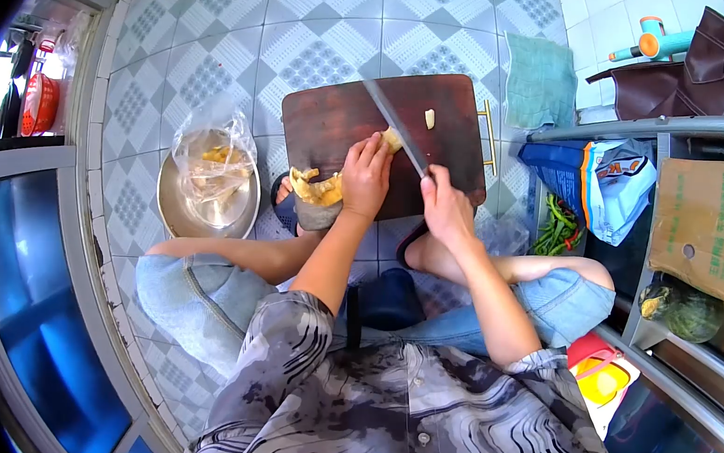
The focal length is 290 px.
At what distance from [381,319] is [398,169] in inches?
14.47

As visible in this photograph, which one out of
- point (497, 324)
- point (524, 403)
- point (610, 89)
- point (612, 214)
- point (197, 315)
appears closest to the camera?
point (524, 403)

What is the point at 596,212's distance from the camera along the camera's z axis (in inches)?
15.76

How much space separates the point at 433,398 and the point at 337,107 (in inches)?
18.31

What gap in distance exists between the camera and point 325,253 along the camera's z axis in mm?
401

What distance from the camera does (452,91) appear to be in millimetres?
468

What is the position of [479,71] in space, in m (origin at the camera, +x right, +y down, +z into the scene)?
(0.282, -0.394, 0.605)

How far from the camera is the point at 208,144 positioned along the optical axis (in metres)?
0.60

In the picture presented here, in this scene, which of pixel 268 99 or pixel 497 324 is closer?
pixel 497 324

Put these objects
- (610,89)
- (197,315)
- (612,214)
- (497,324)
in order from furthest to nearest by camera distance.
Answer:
(610,89), (612,214), (497,324), (197,315)

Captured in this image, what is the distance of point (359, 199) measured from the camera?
1.479ft

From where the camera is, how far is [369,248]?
2.276ft

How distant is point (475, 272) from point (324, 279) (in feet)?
0.69

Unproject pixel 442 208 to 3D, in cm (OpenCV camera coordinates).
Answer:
(11.8, -2.7, 41.1)

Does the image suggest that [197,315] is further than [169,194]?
No

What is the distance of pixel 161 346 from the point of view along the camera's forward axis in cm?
78.8

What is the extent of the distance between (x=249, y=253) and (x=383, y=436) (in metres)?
0.31

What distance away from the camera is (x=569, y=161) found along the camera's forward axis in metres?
0.44

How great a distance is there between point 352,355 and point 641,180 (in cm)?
57.1

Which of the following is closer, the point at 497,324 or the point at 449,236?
the point at 497,324

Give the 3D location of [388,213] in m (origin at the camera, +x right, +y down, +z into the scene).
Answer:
(0.048, -0.023, 0.518)

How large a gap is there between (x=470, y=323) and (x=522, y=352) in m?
0.13

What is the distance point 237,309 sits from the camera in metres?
0.33
